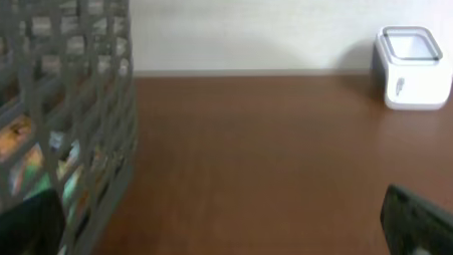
> How far should the hand move laterally to line up with the grey basket at pixel column 19, row 110? Use cm. Tell me briefly.
Around 10.5 cm to the left.
> Teleop check — nudging the hand 3 cm forward, would it still be short of the grey basket at pixel column 19, row 110?
Yes.
